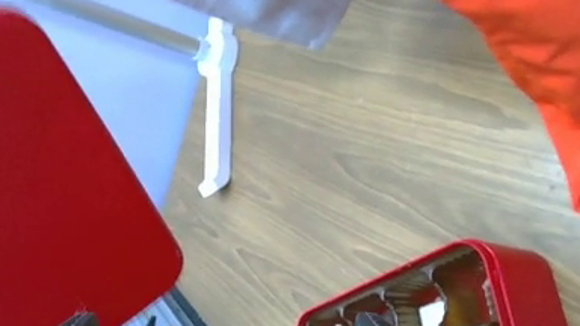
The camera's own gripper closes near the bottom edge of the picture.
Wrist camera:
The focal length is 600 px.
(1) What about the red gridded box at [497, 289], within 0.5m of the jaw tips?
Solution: Yes.
